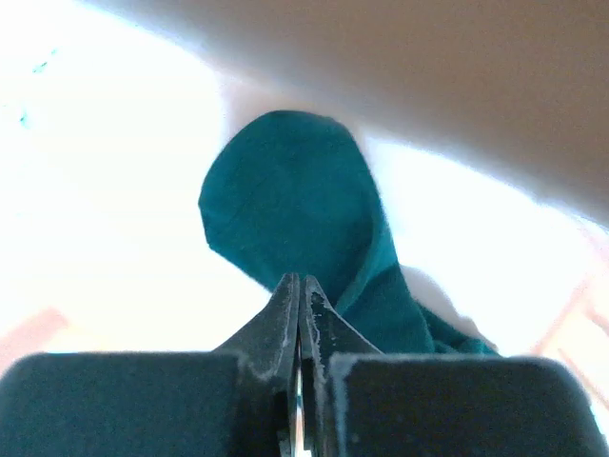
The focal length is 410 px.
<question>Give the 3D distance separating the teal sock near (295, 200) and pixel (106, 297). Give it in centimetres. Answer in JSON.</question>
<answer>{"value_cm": 12}</answer>
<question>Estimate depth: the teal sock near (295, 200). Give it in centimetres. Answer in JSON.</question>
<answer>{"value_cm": 18}</answer>
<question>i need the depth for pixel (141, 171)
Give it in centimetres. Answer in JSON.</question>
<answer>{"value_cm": 19}</answer>
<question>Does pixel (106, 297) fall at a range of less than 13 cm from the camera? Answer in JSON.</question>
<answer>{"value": false}</answer>
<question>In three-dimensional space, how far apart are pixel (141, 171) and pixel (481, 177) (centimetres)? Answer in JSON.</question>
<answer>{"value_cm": 15}</answer>
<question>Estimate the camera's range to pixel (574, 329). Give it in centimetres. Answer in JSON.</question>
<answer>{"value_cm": 19}</answer>
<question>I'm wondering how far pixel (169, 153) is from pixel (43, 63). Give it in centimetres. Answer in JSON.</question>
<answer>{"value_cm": 6}</answer>
